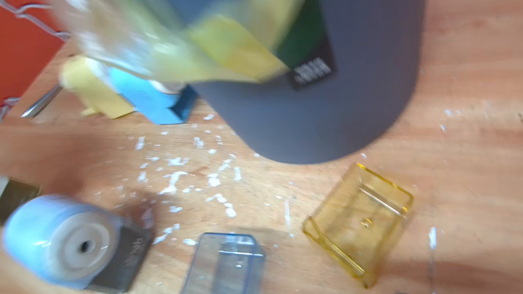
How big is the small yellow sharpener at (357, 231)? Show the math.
Actual span ≈ 6.9 cm
Opposite edges: (334, 258), (397, 185)
Apparent span = √((397 − 334)² + (258 − 185)²) = 96 px
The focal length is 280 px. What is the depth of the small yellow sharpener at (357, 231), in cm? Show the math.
Distance = focal length × actual span ÷ apparent span = 280 × 6.9 ÷ 96 = 20.1 cm
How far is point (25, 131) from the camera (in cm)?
51.6
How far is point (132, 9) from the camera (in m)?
0.12
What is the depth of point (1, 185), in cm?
26.5
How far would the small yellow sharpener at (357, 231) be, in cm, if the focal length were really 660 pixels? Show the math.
Distance = focal length × actual span ÷ apparent span = 660 × 6.9 ÷ 96 = 47.4 cm
